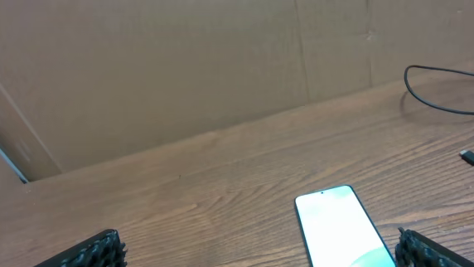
Expressed in the hand's own frame, the displacement to the phone at (352, 260) is 96 millimetres to the right, 135 millimetres down and 113 millimetres forward.
